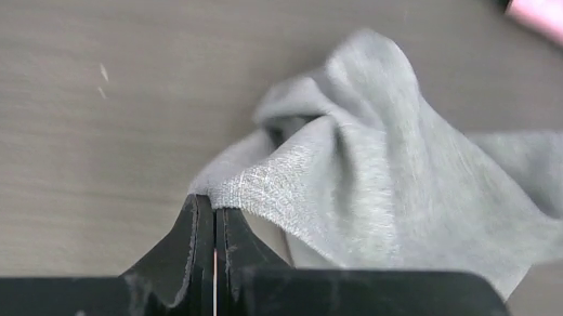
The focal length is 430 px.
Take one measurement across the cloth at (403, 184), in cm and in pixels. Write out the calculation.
True size: about 25.7 cm
Endpoints: (258, 107), (546, 260)
Apparent size = sqrt((546 - 258)^2 + (260 - 107)^2) = 326 px
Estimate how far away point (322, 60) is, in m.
0.395
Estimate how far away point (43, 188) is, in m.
0.347
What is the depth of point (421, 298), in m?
0.033
